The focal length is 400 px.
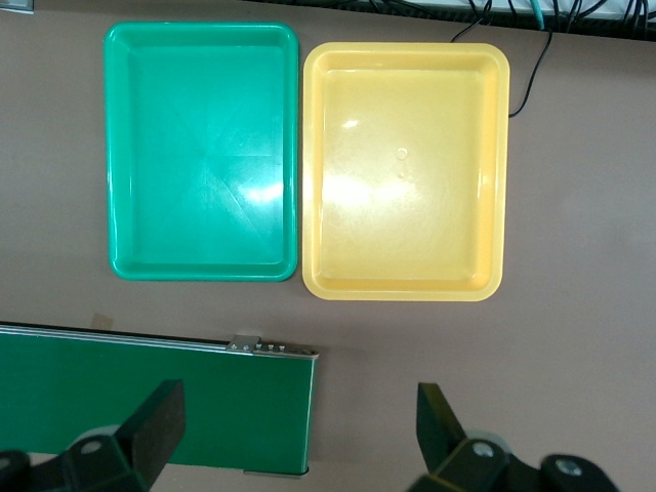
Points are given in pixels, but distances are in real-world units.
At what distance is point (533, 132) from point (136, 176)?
549 mm

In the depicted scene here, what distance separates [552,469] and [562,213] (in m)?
0.534

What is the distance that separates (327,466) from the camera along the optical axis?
57.0 cm

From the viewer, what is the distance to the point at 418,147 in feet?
1.769

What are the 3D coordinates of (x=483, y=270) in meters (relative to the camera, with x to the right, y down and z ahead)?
(0.208, 0.030, 0.538)

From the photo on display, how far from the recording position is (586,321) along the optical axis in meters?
0.555

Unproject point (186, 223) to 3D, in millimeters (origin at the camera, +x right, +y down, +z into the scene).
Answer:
(-200, -33, 549)

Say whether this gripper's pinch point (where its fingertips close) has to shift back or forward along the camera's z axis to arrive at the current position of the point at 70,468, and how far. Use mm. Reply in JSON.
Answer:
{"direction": "back", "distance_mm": 66}

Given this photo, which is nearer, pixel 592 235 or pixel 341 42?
pixel 341 42

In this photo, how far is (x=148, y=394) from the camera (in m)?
0.493

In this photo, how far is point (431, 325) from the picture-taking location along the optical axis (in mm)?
556

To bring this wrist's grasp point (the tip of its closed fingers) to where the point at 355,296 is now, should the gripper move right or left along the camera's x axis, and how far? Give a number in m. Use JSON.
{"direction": "right", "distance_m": 0.044}

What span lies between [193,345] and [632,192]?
62.7cm

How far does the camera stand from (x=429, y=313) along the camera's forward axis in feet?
1.821

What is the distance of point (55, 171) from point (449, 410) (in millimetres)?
614

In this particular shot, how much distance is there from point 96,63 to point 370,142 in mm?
390

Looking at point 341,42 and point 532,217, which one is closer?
point 341,42

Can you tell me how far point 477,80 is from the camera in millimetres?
530

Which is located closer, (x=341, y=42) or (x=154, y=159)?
(x=341, y=42)

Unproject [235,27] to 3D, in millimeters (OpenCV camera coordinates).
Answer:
(-123, -286, 510)

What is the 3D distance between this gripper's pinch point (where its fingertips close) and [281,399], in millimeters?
359

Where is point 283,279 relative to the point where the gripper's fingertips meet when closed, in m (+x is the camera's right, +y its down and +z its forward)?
(-0.052, -0.018, 0.366)

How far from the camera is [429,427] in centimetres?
12.8

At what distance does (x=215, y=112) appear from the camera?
1.770 ft

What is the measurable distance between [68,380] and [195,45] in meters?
0.465
